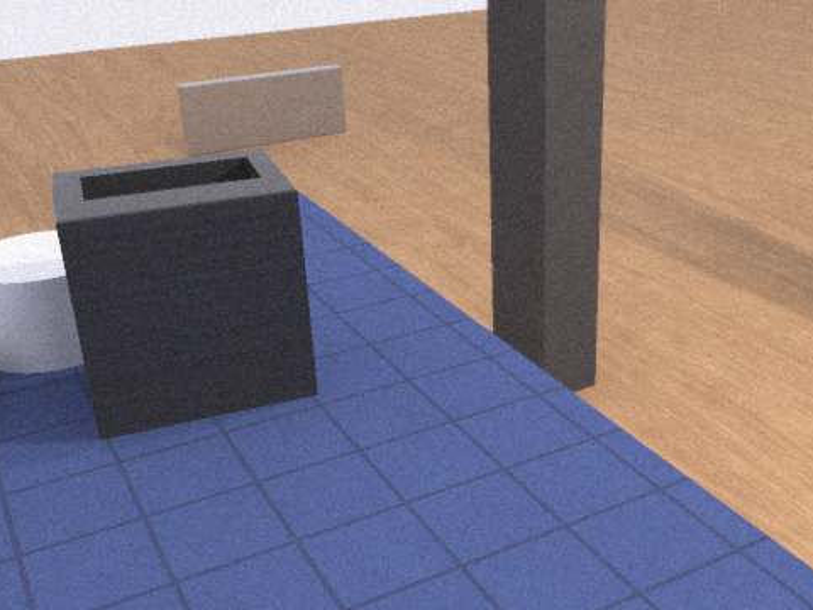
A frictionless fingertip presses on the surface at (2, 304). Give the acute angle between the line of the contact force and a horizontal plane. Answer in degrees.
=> About 0 deg
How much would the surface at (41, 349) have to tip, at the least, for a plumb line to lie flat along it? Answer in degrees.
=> About 0 deg
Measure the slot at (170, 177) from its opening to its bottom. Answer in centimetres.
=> About 0.6 centimetres
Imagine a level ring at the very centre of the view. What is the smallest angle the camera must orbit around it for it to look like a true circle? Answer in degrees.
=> About 66 deg
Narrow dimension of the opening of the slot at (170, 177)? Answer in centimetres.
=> About 2.2 centimetres
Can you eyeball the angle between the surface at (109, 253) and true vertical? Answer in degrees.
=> About 0 deg
